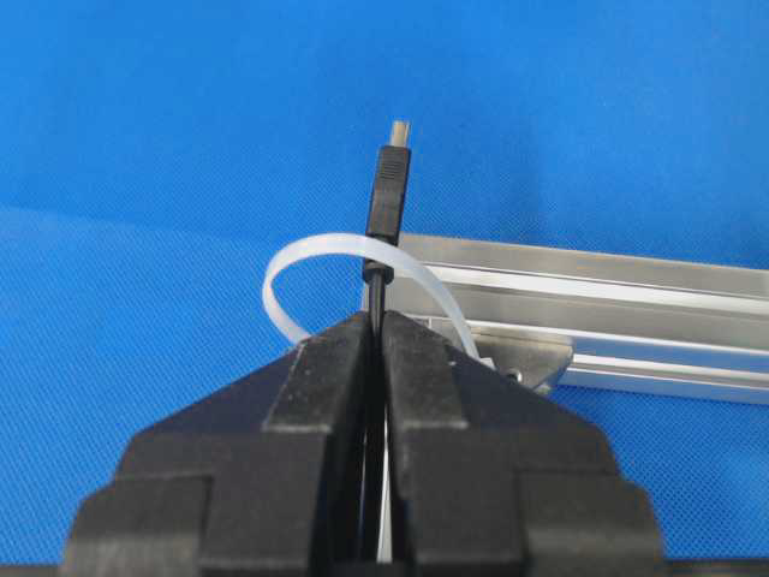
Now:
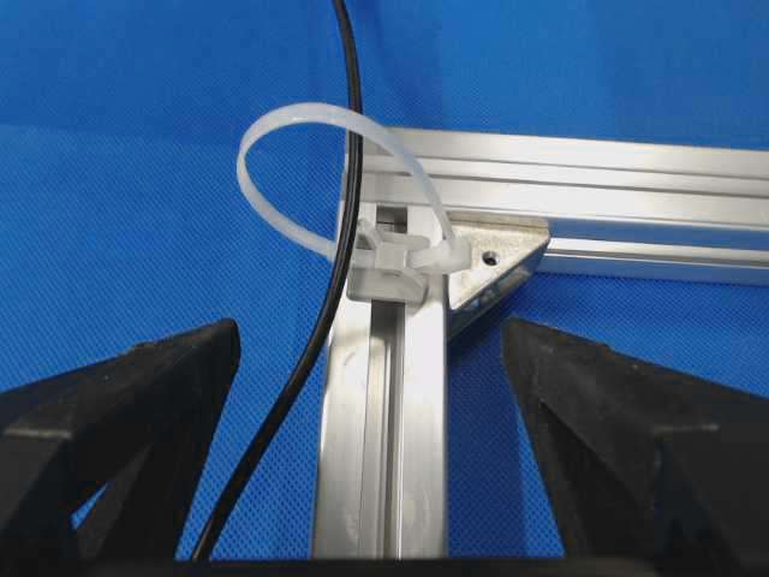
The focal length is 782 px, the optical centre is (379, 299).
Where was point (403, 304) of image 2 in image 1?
hidden
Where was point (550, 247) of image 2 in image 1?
[575, 361]
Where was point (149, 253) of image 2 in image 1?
[163, 349]
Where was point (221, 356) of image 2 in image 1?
on the gripper
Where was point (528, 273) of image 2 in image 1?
[548, 387]
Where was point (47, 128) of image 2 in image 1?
[65, 214]
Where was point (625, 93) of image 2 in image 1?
[645, 198]
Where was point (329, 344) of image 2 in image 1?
hidden
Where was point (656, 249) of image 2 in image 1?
[680, 368]
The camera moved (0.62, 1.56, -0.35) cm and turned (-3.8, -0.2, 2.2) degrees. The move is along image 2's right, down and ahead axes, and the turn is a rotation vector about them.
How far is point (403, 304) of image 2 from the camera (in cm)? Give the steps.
Match in image 1: hidden, so can't triangulate
Depth by eye ≈ 19.2 cm
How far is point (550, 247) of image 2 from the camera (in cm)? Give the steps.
Match in image 1: (575, 361)
Lens distortion: small
Corrected for the turn = (575, 361) rotated by (3.8, 0.2, -2.2) degrees = (579, 301)
Shift in y = 301 - 247 = 54 px
Pixels from centre = 301 - 299 = 2 px
Depth = (focal length · move down - pixels from centre · move ahead) / shift = (782 · 1.56 - 2 · (-0.35)) / 54 = (1219.92 - (-0.7)) / 54 = 1220.62 / 54 = 22.6 cm
